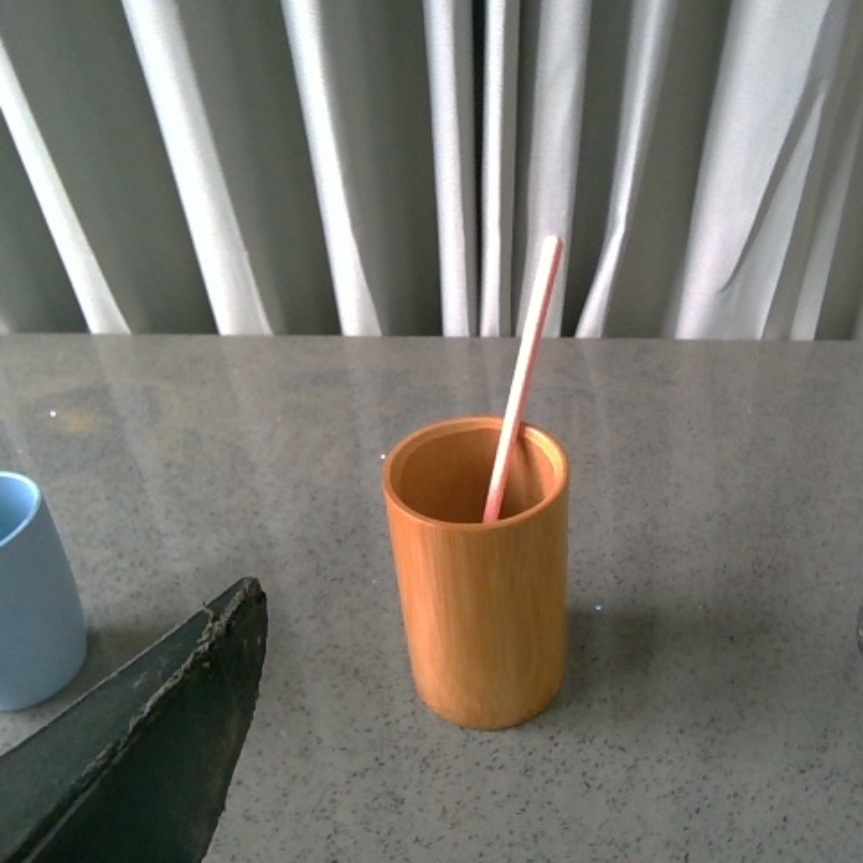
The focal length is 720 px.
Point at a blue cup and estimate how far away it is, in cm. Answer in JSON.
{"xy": [6, 615], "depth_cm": 32.1}
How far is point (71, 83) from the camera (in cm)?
61.3
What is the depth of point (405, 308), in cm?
72.1
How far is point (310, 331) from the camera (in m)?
0.746
